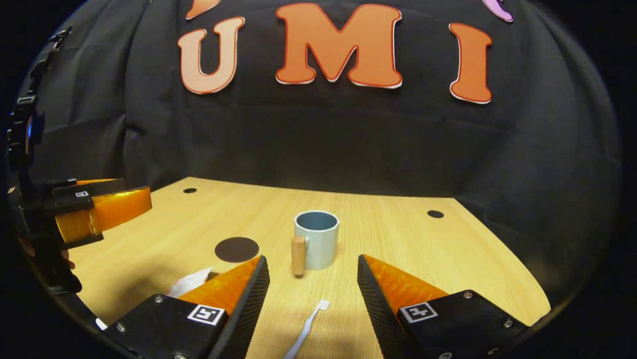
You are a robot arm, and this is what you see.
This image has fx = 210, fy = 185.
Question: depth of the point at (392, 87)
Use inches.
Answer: 19.0 inches

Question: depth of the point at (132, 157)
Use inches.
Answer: 21.0 inches

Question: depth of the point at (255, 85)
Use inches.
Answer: 21.0 inches

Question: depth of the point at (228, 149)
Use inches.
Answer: 26.1 inches

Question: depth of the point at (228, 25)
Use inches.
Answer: 16.7 inches

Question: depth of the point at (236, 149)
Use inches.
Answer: 25.9 inches

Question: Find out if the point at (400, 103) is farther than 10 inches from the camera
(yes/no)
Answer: yes

